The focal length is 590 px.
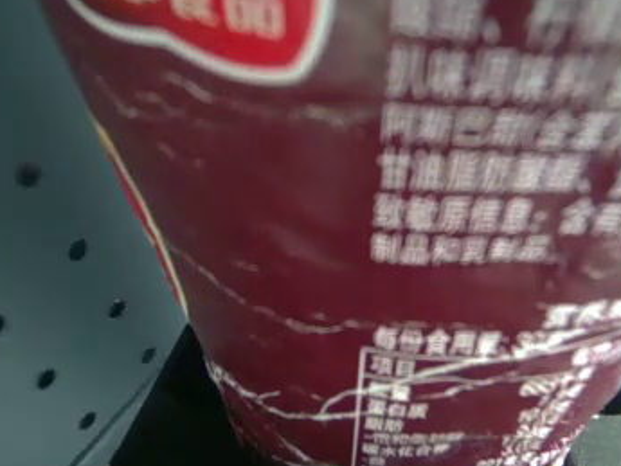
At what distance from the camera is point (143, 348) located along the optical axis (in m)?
0.17

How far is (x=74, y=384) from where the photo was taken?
0.15 meters

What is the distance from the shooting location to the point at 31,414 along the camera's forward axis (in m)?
0.14

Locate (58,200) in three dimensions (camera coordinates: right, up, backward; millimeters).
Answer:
(-52, 7, -124)

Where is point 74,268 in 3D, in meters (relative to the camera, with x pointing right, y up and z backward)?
(-0.053, -0.008, -0.134)

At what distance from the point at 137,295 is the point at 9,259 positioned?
41mm

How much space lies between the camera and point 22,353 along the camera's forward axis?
0.427 feet

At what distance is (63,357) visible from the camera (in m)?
0.14

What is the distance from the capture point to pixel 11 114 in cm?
11.0

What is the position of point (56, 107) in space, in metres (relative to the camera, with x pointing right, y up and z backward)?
(-0.049, 0.024, -0.116)

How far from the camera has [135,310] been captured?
0.515 ft

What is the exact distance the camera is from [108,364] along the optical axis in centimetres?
15.7

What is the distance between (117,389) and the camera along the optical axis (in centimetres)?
16.4
